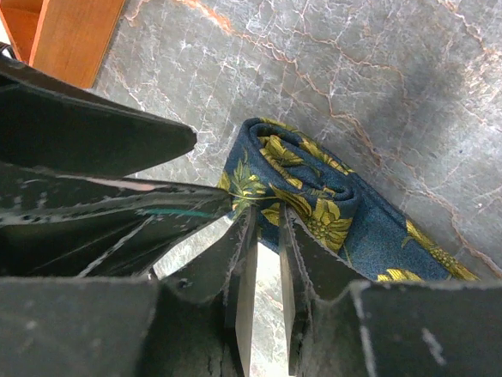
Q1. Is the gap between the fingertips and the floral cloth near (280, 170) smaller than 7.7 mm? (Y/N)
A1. N

